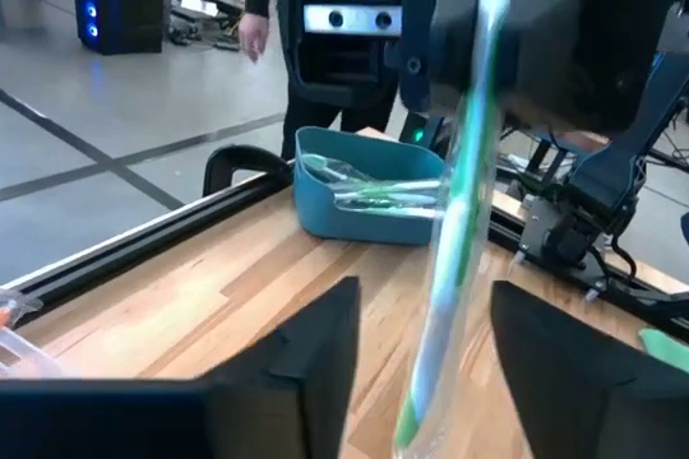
Query: Based on this wrist cam shot, is the blue bin at (361, 185) left of where the TCP is now? Write 1 for yes and 0 for no.
Result: 1
Query: From this vantage point, how far off is the blue bin at (361, 185)?
Result: 50.8 cm
